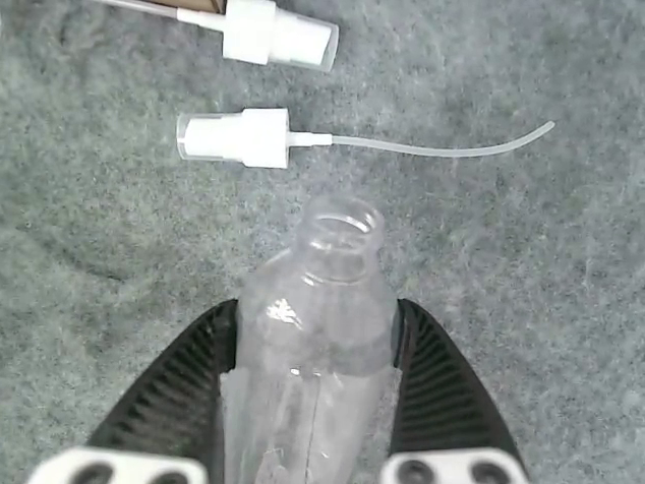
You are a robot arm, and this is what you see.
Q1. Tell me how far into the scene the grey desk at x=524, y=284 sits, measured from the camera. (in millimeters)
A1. 216 millimeters from the camera.

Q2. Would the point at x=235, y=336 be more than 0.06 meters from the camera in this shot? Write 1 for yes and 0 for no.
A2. 1

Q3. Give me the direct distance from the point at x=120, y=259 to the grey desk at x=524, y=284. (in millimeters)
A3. Around 185 millimeters.

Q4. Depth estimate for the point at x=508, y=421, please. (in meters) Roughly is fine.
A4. I'd estimate 0.23 meters.

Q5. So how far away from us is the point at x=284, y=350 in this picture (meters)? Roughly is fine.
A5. Somewhere near 0.13 meters.

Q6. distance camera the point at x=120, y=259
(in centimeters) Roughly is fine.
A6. That's 20 centimeters.

